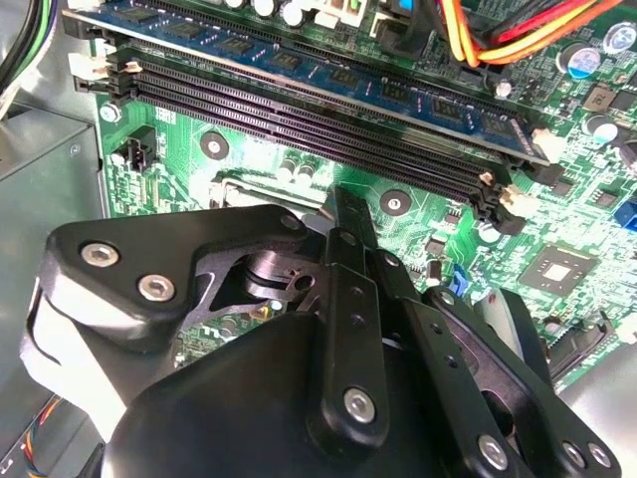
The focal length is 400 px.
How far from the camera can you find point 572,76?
0.115 metres

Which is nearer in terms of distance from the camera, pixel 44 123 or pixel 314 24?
pixel 314 24

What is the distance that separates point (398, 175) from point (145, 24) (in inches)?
3.66

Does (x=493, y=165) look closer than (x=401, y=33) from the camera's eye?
No

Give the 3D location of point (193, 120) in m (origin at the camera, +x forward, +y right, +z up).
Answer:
(0.153, -0.049, 0.045)

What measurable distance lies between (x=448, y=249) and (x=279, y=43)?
0.103 meters

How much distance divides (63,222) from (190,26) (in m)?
0.111

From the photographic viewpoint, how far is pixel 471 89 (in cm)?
12.6

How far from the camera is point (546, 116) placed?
0.413ft

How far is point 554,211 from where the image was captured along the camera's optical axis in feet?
0.476

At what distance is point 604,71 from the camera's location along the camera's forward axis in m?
0.115

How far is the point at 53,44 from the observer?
0.155 m

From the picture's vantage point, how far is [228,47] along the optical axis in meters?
0.110

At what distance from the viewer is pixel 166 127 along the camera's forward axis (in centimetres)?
15.8

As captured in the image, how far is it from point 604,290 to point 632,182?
0.164 ft

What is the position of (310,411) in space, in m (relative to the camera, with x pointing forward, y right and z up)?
(0.065, -0.001, -0.029)

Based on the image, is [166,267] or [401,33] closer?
[166,267]

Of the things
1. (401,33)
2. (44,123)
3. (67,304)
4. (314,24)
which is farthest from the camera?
(44,123)

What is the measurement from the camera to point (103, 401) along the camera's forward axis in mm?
68

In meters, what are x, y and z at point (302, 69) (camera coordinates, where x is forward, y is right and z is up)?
(0.110, -0.004, 0.047)

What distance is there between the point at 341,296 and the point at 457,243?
3.59 inches

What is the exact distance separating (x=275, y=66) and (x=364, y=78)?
27 mm

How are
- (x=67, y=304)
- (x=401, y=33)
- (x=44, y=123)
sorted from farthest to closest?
(x=44, y=123) → (x=401, y=33) → (x=67, y=304)
